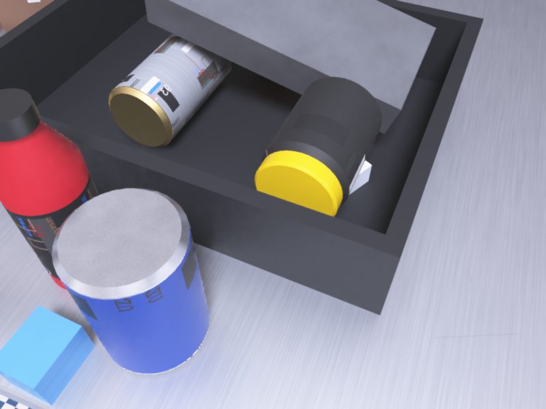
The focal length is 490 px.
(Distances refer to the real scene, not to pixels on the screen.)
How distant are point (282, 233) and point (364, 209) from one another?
0.109m

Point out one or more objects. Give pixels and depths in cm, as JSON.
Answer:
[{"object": "can", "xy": [166, 91], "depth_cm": 42.4}, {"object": "bottle", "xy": [39, 174], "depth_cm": 28.3}, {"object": "jar", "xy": [321, 146], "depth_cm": 33.8}]

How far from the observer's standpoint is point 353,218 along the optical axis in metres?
0.408

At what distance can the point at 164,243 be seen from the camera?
10.31 inches

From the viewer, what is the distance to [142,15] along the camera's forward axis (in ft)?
2.003

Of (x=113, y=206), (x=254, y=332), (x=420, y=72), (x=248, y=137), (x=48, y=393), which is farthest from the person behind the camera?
(x=420, y=72)

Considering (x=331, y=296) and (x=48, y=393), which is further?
(x=331, y=296)

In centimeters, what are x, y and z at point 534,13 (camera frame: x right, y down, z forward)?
(33.0, -24.1, 62.0)

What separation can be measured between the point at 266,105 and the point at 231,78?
60 mm

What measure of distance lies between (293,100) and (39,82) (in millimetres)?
257

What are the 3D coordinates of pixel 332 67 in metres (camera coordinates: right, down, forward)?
(0.048, -0.111, 0.397)

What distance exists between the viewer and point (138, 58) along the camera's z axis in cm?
55.5

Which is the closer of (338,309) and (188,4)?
(338,309)

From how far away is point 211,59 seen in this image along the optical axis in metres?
0.467

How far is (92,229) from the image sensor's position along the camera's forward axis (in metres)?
0.268

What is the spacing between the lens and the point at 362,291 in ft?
1.123

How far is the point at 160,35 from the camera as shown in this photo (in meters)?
0.585

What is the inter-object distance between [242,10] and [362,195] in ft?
0.605
